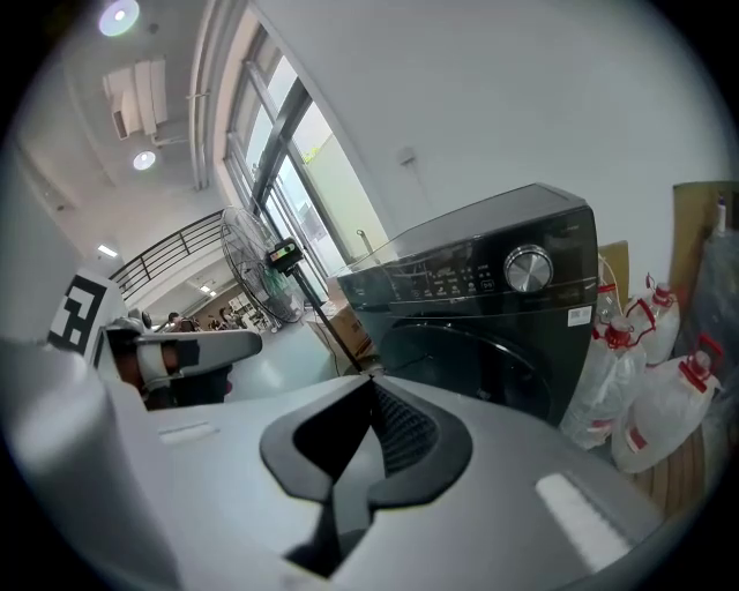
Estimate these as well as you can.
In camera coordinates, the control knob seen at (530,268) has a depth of 0.181 m.
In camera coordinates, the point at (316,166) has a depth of 1.579 m.
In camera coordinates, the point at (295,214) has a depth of 2.319 m.
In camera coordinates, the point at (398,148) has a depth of 0.826 m.
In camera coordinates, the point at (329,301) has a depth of 1.790 m.
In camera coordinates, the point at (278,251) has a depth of 0.859 m.
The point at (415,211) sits 1.001 m from the camera.
